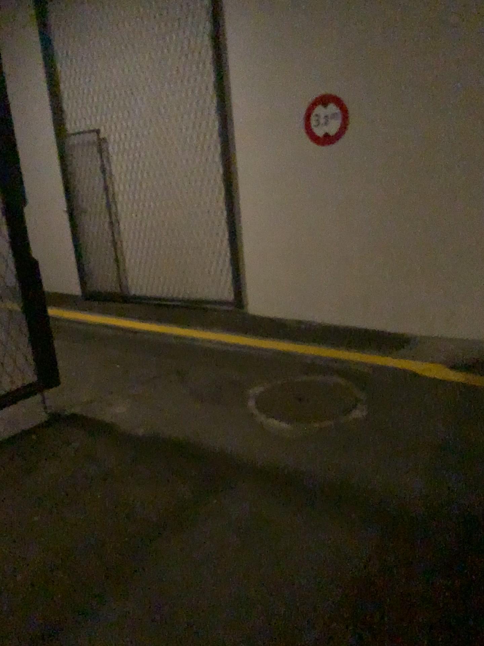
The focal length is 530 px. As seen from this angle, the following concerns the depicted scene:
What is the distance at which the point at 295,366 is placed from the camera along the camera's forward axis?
3955 mm

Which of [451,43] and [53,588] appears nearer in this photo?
[53,588]

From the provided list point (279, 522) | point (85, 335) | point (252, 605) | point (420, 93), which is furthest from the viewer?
point (85, 335)

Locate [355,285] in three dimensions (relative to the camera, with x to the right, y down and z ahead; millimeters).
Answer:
(996, -267, 4598)

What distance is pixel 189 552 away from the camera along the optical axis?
2107 millimetres

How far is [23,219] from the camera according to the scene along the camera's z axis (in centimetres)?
322

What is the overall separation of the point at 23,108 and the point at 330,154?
241 cm

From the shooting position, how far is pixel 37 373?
338cm

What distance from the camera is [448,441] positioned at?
9.20ft

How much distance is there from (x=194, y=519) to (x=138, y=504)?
0.97 ft

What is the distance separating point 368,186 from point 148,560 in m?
3.32

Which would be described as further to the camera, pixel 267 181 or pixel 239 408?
pixel 267 181

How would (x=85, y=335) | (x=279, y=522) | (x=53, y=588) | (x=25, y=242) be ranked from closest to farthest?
(x=53, y=588) → (x=279, y=522) → (x=25, y=242) → (x=85, y=335)

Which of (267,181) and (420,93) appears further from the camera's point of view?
(267,181)

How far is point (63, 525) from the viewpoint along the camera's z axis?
2320 mm

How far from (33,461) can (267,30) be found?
3797mm

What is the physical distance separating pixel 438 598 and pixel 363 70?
12.1 ft

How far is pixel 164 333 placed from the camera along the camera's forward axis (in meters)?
4.88

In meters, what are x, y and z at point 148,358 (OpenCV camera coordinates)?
(-0.75, 0.35, 4.32)

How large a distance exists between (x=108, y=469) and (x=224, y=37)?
12.5ft

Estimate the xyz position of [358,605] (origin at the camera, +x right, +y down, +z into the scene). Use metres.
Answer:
(0.40, 0.99, 1.81)

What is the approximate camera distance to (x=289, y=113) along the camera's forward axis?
4523mm

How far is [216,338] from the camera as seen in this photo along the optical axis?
15.2 ft
